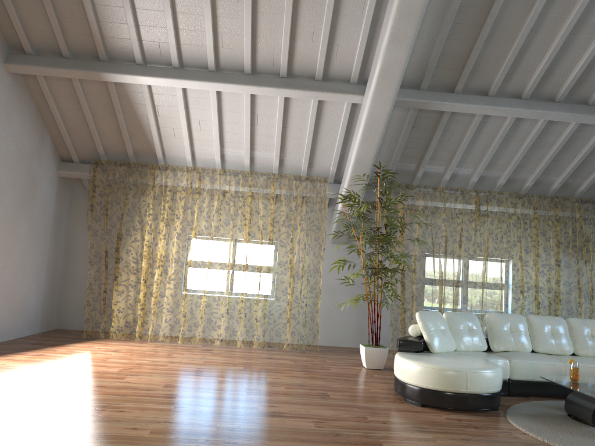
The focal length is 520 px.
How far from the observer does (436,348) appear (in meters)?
5.11

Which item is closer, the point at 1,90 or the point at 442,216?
the point at 1,90

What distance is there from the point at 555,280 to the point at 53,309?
45.5 feet

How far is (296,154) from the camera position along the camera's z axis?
7484 millimetres

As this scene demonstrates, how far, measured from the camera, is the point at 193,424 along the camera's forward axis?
344 centimetres

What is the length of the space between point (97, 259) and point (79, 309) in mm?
8912

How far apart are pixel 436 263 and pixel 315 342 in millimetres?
3715

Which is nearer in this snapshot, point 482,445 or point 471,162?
point 482,445

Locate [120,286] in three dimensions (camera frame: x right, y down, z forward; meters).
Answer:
(-5.49, 1.96, 15.99)

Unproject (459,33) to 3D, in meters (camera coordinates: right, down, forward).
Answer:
(1.79, -2.09, 5.67)

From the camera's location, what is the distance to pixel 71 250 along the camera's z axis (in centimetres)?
820

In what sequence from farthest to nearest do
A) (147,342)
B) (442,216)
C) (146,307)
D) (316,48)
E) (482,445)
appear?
(146,307), (442,216), (147,342), (316,48), (482,445)

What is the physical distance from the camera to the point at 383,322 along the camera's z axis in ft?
27.5

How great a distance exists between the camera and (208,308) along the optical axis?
1493cm

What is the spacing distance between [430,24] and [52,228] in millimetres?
5897

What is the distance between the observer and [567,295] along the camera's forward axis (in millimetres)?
12471

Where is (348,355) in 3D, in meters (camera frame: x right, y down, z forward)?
(0.74, 1.89, 7.38)

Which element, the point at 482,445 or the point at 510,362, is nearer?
the point at 482,445

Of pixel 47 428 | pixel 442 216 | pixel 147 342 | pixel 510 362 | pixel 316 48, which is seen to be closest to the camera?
pixel 47 428

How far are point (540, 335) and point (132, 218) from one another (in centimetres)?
1334

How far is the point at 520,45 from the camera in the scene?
571cm

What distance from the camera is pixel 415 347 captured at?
492cm

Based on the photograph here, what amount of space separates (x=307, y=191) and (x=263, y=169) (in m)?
6.34
